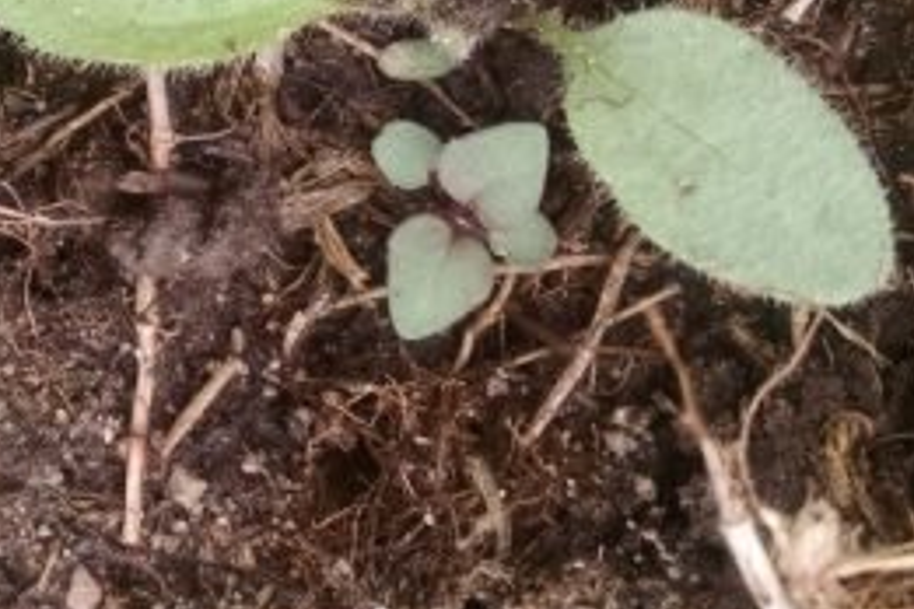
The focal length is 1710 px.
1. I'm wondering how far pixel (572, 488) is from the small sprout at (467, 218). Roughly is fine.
1 in
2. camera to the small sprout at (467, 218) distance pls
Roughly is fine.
6 in
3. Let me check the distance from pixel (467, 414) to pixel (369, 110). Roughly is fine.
1 in
